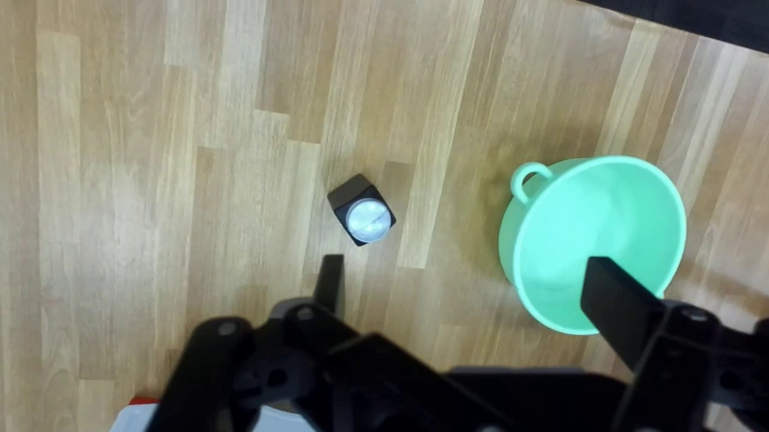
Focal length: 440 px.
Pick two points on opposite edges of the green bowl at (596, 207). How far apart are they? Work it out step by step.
Actual size ~ 15.7 cm
Edge pixels: (499, 253), (685, 237)
Apparent size = sqrt((685 - 499)**2 + (253 - 237)**2) = 187 px
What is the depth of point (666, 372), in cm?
8.7
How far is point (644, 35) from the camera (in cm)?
38.0
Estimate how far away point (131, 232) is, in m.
0.346
